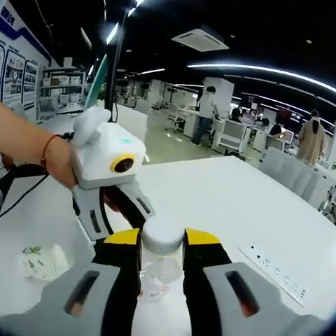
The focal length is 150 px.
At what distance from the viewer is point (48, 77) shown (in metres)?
2.666

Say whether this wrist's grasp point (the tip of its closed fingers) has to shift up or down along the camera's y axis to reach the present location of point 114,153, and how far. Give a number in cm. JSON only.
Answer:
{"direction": "up", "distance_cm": 6.4}

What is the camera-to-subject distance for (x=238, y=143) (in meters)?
2.555

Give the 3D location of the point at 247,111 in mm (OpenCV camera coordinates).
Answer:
(1876, -1291, 2915)

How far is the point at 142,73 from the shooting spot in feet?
15.387

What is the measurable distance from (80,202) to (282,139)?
2781 millimetres

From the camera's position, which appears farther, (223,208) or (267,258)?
(223,208)

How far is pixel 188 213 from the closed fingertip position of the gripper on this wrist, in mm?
273

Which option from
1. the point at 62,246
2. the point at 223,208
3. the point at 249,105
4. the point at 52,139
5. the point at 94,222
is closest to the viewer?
the point at 94,222

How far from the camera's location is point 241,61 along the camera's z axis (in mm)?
3176

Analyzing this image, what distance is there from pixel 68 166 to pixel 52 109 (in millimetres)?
4032

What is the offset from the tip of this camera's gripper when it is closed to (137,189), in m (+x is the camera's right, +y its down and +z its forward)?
(-0.044, -0.022, 0.062)

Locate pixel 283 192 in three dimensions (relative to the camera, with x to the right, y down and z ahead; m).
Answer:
(0.606, 0.131, 0.588)

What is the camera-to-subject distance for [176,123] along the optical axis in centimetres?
469.1

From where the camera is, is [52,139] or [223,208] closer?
[52,139]

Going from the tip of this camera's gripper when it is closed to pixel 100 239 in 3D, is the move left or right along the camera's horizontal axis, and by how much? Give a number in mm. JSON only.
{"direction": "left", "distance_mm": 71}

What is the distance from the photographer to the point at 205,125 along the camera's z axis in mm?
3514

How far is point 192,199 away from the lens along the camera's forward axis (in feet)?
1.458

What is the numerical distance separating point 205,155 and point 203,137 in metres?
0.827

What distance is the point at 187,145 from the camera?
3566 millimetres

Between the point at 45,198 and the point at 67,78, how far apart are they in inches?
182.68

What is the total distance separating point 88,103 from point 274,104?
20.905 feet

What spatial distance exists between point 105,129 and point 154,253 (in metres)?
0.119

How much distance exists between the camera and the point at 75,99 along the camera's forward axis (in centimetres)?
332.2

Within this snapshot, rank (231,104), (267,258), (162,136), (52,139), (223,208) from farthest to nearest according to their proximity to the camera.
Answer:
(231,104) > (162,136) > (223,208) > (267,258) > (52,139)

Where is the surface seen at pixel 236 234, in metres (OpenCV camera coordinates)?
(0.181, 0.176, 0.330)
